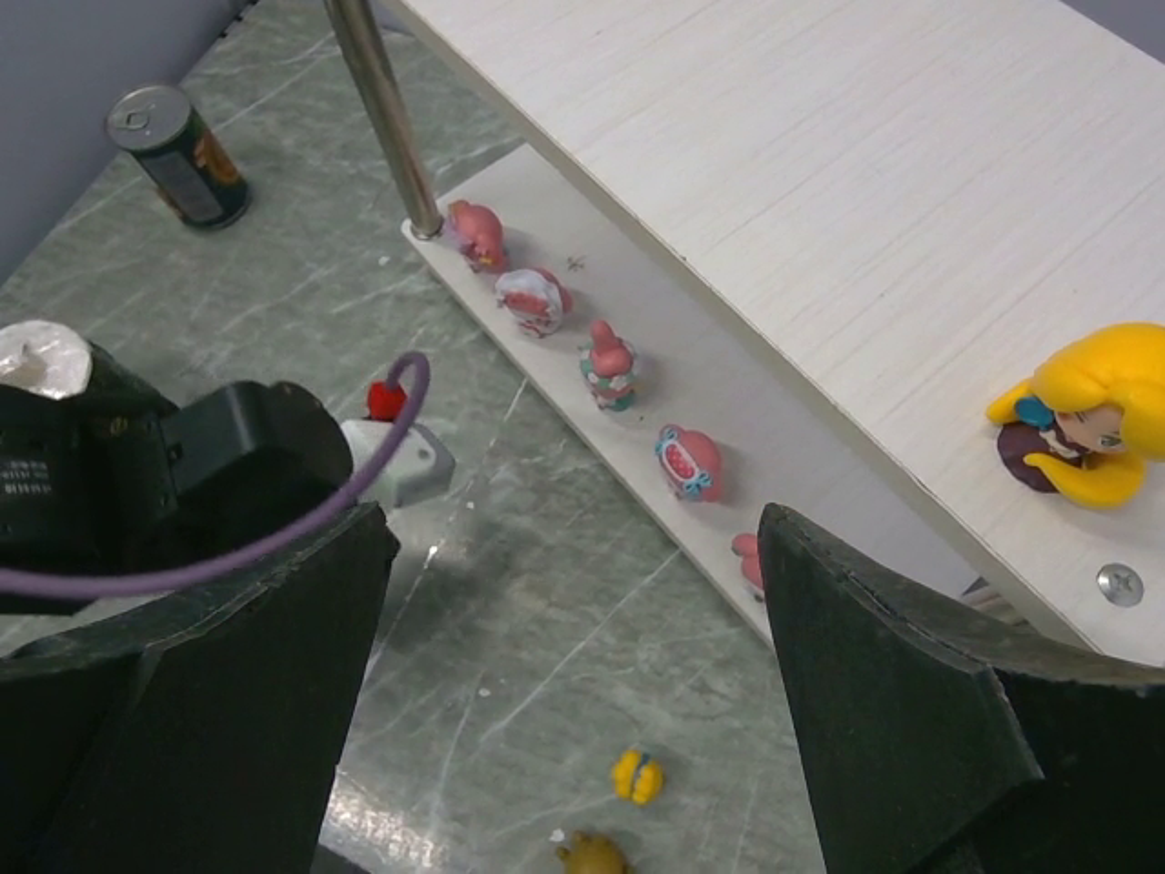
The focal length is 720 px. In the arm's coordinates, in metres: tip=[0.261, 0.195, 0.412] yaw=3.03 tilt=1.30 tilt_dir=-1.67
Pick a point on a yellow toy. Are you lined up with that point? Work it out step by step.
Yellow toy: at (1082, 426)
Where the gripper would land if lowered vertically: (620, 686)
Offset right in the image ≈ 0.125 m
Offset up in the image ≈ 0.031 m
Image right, in the arm's axes = (cos(yaw), sin(yaw)) = (cos(3.03), sin(3.03)) = (-0.994, 0.111)
Image up, in the arm's axes = (-sin(yaw), cos(yaw)) = (-0.111, -0.994)
Move = offset right × image right + offset up × image up = 0.125 × (-0.994, 0.111) + 0.031 × (-0.111, -0.994) = (-0.128, -0.017) m
Goal = tip + move = (0.261, 0.195) + (-0.128, -0.017) = (0.133, 0.178) m
Length of the move = √((-0.128)² + (-0.017)²) = 0.129 m
Lined up (within 0.02 m)? 0.129 ≥ 0.02, so no
